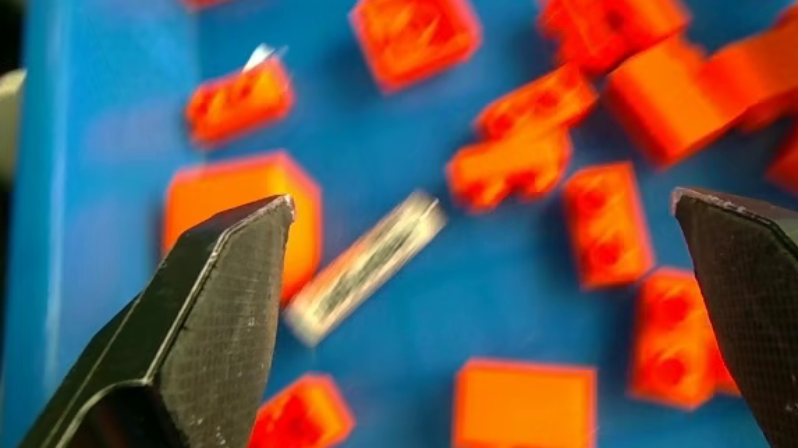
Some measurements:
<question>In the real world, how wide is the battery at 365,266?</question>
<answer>1.4 cm</answer>
